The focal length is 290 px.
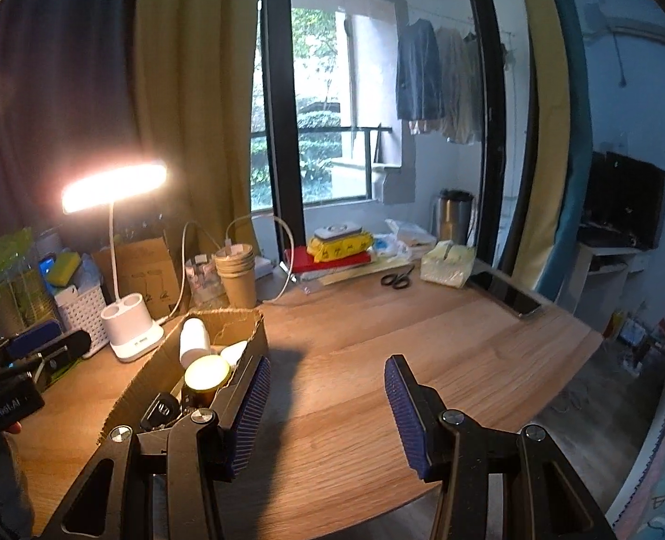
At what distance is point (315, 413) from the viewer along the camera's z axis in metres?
0.312

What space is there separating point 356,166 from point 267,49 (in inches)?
78.84

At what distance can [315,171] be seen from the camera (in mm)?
2599

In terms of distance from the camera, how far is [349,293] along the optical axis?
0.558 meters

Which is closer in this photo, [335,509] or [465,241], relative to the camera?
[335,509]

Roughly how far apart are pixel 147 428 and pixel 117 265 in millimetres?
326

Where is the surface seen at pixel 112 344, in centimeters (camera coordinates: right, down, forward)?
(-39.9, 13.0, 39.9)

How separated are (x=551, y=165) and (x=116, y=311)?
134.4 cm

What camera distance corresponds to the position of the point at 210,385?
27.2 cm

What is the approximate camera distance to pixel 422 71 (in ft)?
4.178

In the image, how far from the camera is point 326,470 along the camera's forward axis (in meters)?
0.241

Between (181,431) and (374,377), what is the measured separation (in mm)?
328

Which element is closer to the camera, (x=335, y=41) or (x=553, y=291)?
(x=553, y=291)

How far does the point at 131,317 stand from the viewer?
415 millimetres

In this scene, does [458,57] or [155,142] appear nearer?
[155,142]

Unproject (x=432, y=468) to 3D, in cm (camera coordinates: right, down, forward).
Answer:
(2.7, 5.1, 5.9)

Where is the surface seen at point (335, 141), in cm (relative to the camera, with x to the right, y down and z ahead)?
(3.3, -115.7, 242.6)

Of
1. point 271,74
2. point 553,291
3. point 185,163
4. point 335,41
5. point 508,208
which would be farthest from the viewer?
point 335,41

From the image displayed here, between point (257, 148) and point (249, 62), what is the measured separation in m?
1.852

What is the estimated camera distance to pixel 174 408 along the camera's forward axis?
0.937ft

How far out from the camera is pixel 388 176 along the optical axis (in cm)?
228.7

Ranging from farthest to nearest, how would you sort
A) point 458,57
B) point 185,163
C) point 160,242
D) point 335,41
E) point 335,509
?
1. point 335,41
2. point 458,57
3. point 185,163
4. point 160,242
5. point 335,509

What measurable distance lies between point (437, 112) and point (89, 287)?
1.699 metres
